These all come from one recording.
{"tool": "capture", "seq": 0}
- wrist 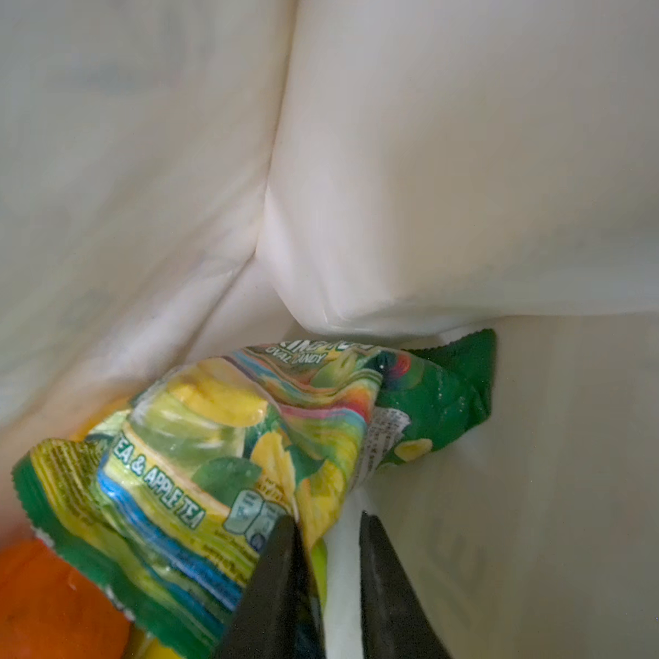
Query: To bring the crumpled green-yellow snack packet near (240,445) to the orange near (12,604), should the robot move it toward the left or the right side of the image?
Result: left
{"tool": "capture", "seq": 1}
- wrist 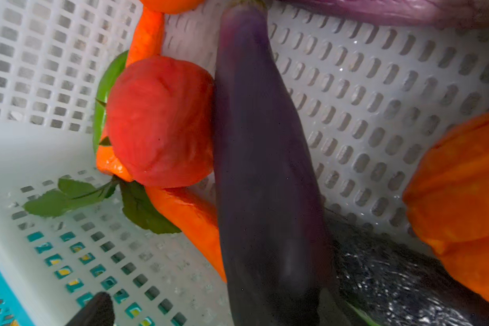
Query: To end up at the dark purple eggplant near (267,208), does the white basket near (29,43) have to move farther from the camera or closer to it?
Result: closer
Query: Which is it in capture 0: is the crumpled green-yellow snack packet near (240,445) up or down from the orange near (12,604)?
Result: up
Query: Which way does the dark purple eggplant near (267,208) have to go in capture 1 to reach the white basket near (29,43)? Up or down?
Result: up
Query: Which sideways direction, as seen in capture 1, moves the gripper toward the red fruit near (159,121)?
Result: left
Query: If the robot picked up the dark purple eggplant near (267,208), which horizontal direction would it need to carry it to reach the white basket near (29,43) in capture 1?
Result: left
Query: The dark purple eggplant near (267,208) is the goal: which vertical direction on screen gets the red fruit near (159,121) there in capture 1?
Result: down
